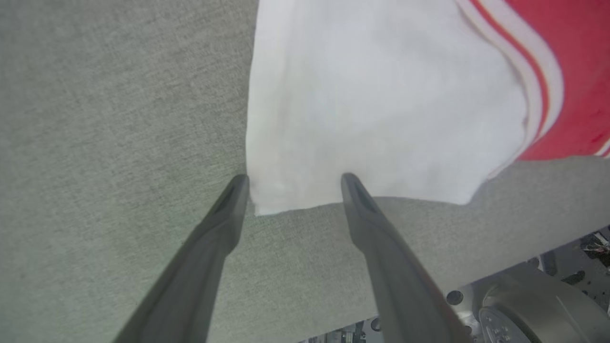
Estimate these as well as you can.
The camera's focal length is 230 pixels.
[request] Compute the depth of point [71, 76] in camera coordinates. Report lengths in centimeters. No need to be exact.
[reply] 11 centimeters
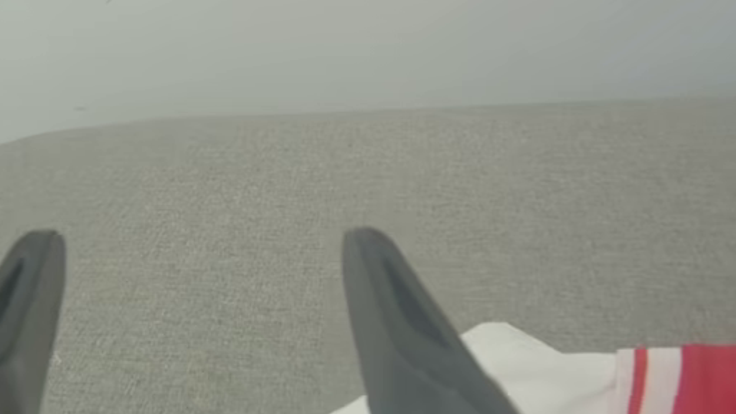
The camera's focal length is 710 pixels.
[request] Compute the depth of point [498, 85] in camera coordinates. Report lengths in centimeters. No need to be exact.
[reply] 68 centimeters
